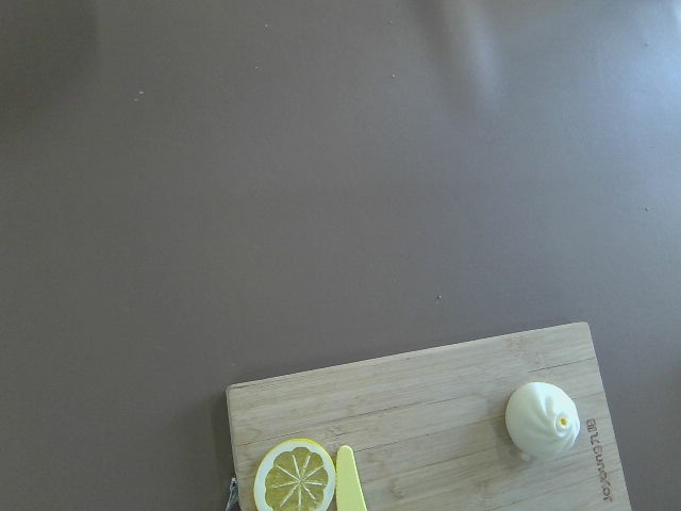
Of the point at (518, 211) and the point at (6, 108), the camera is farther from the point at (518, 211).
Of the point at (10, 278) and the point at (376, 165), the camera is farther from the point at (376, 165).
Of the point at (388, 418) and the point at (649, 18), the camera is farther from the point at (649, 18).
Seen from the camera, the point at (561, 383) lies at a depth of 43.5 cm.
